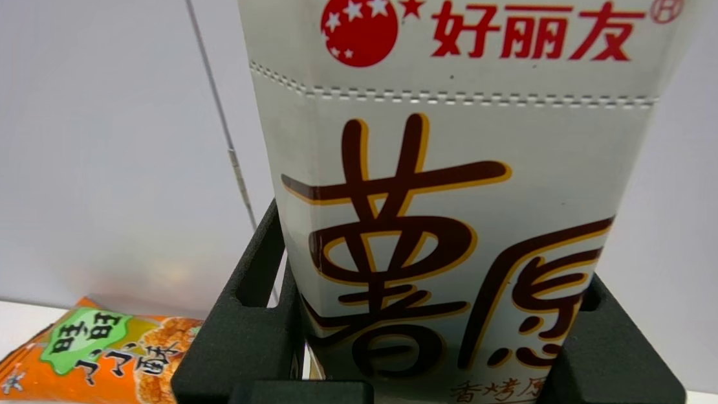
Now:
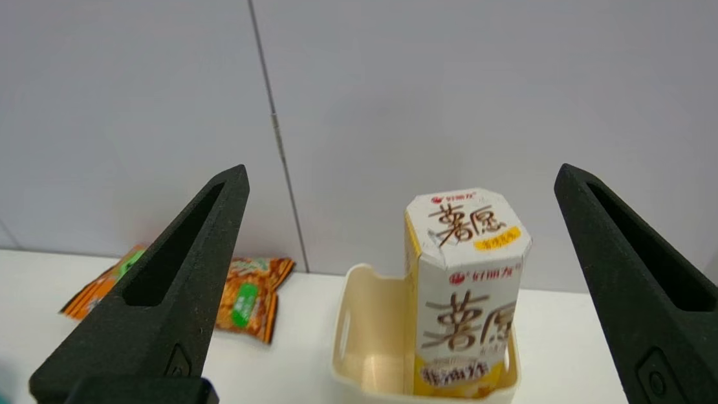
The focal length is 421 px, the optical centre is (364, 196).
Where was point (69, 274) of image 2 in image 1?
[5, 330]
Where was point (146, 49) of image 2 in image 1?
[64, 63]
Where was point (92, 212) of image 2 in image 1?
[31, 258]
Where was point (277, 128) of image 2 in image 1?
[238, 168]
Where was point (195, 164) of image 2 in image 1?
[142, 208]
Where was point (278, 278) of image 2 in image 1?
hidden
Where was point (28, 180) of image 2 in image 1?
out of view
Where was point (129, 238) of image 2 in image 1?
[77, 289]
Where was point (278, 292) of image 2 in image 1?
hidden
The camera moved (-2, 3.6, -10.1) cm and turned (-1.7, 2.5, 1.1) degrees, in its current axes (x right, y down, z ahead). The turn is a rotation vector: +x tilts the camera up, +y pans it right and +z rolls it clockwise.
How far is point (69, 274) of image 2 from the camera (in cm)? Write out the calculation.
In image 1: (5, 330)
Lens distortion: small
With the camera's turn undone = (5, 330) rotated by (1.7, -2.5, -1.1) degrees = (-22, 329)
Parallax in x = -22 - 69 = -91 px
Pixels from centre = -22 - 364 = -386 px
Depth = (focal length × move right - pixels from centre × move ahead) / parallax = (421 × (-2) - (-386) × (-10.1)) / (-91) = (-842 - 3898.6) / (-91) = -4740.6 / (-91) = 52.1 cm
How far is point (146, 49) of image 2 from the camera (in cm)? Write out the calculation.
In image 1: (64, 63)
Lens distortion: small
With the camera's turn undone = (64, 63) rotated by (1.7, -2.5, -1.1) degrees = (29, 51)
Parallax in x = 29 - 146 = -117 px
Pixels from centre = 29 - 364 = -335 px
Depth = (focal length × move right - pixels from centre × move ahead) / parallax = (421 × (-2) - (-335) × (-10.1)) / (-117) = (-842 - 3383.5) / (-117) = -4225.5 / (-117) = 36.1 cm
